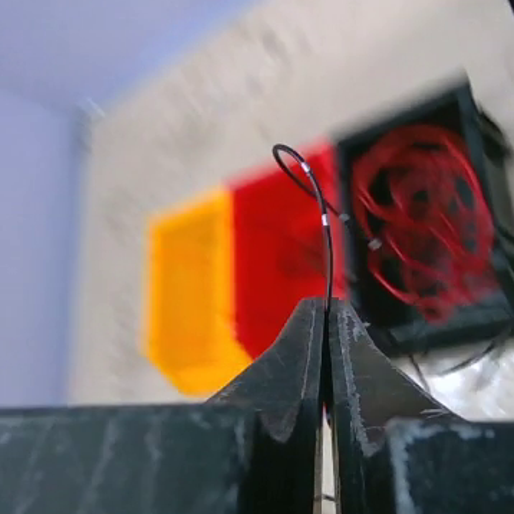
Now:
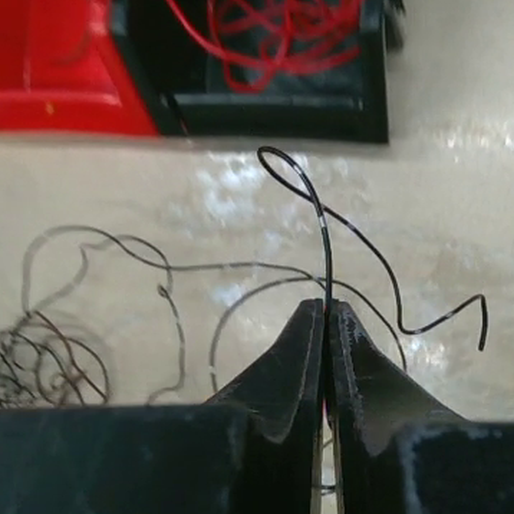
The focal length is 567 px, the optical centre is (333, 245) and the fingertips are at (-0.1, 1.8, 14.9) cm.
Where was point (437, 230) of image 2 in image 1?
out of view
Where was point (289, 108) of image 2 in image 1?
[465, 323]
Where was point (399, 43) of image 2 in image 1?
out of view
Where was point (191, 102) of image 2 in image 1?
[401, 333]
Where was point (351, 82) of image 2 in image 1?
[500, 297]
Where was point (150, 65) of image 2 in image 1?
[373, 318]
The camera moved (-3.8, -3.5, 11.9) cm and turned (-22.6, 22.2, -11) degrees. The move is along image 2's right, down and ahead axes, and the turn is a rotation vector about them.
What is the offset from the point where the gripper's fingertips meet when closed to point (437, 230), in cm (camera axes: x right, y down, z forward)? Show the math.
In image 1: out of view, so can't triangulate
Depth: about 29.3 cm
Right of the camera = (x - centre x) * depth / focal length = (437 - 333) * 29.3 / 567 = 5.4 cm
Down from the camera = (y - centre y) * depth / focal length = (230 - 245) * 29.3 / 567 = -0.8 cm
Offset = (right, down, depth) - fingertips = (5.4, -0.8, 29.3) - (-0.1, 1.8, 14.9) = (5.5, -2.6, 14.4) cm
Would the fingertips close on that exact spot? no
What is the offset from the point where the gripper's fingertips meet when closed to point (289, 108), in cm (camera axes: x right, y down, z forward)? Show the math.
In image 1: (465, 323)
Lens distortion: small
Without the rotation = (465, 323) rotated by (22.6, -22.2, 11) degrees = (246, 97)
Shift in x = 246 - 289 = -43 px
Pixels from centre = 246 - 333 = -87 px
Depth = (focal length * move right - pixels from centre * move ahead) / shift = (567 * (-3.8) - (-87) * 11.9) / (-43) = (-2154.6 - (-1035.3)) / (-43) = -1119.3 / (-43) = 26.0 cm
Right of the camera = (x - centre x) * depth / focal length = (289 - 333) * 26.0 / 567 = -2.0 cm
Down from the camera = (y - centre y) * depth / focal length = (108 - 245) * 26.0 / 567 = -6.3 cm
Offset = (right, down, depth) - fingertips = (-2.0, -6.3, 26.0) - (-0.1, 1.8, 14.9) = (-1.9, -8.1, 11.1) cm
Would the fingertips close on that exact spot? no
